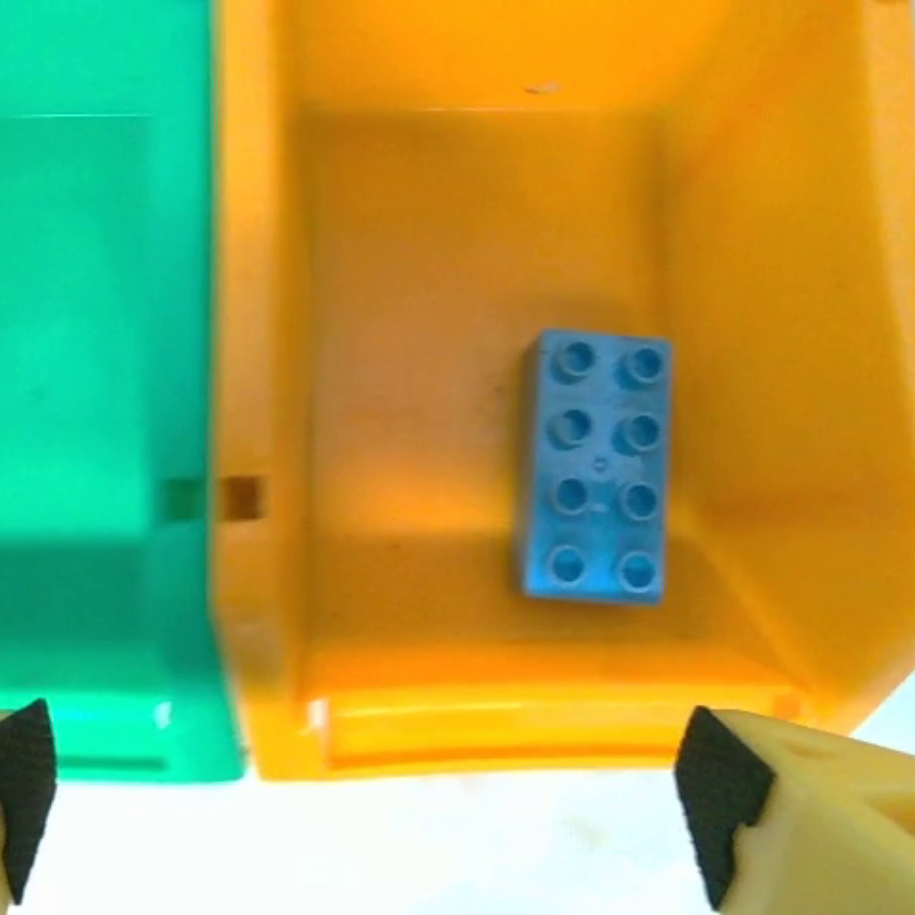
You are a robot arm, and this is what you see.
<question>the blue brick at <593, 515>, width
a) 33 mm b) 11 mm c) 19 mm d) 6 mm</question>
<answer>a)</answer>
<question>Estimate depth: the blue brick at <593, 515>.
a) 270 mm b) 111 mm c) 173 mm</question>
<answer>c)</answer>
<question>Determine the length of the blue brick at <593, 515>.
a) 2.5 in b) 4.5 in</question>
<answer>a)</answer>
